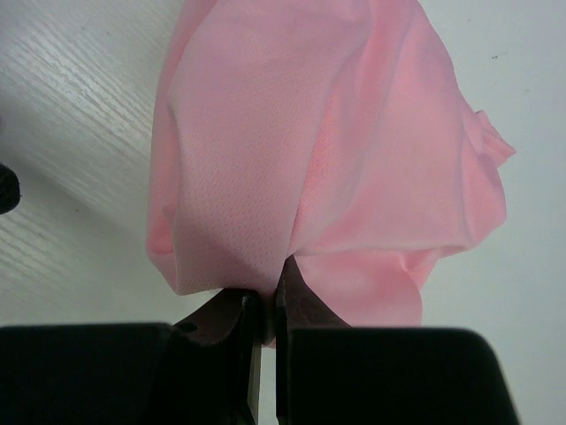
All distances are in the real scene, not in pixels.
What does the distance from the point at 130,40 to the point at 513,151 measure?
10.94 inches

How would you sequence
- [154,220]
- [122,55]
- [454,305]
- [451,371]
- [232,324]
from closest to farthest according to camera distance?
1. [451,371]
2. [232,324]
3. [154,220]
4. [122,55]
5. [454,305]

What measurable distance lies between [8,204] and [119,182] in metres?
0.09

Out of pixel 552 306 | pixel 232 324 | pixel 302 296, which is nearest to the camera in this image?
pixel 232 324

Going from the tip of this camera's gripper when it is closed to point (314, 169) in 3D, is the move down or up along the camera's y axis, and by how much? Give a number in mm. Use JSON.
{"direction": "up", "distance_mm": 34}

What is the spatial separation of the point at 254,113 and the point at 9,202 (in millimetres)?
73

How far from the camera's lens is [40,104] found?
0.17 meters

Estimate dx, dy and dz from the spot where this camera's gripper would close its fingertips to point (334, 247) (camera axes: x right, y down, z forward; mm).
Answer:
(29, -4, 15)

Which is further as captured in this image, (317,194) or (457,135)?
(457,135)

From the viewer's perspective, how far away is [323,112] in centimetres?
10.8

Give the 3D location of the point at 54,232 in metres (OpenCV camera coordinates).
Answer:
(-0.117, 0.009, 0.175)

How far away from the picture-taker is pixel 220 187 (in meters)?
0.09

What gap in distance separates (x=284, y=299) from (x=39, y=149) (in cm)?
15.3

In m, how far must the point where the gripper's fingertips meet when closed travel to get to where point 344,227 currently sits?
0.04

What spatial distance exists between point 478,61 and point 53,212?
301mm

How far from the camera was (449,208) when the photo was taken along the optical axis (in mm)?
192

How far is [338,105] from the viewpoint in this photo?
0.11m

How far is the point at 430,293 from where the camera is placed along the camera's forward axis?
0.881ft

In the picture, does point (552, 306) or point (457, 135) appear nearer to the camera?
point (457, 135)

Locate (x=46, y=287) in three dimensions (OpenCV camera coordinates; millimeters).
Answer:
(-122, 37, 177)

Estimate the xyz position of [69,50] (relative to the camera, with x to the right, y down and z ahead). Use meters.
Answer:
(-0.106, -0.081, 0.170)

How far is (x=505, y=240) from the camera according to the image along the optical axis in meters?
0.29

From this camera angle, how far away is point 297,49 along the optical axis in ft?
0.35

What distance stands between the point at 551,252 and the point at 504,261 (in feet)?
0.20

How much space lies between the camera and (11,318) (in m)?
0.17

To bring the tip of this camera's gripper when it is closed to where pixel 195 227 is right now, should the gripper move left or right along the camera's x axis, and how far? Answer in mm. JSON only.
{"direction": "left", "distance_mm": 18}

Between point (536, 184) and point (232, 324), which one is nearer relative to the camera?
point (232, 324)
